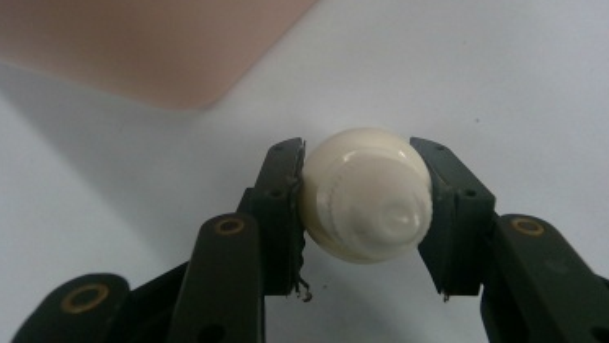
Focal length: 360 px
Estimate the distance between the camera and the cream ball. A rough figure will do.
7 centimetres.

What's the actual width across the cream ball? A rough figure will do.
3 centimetres.

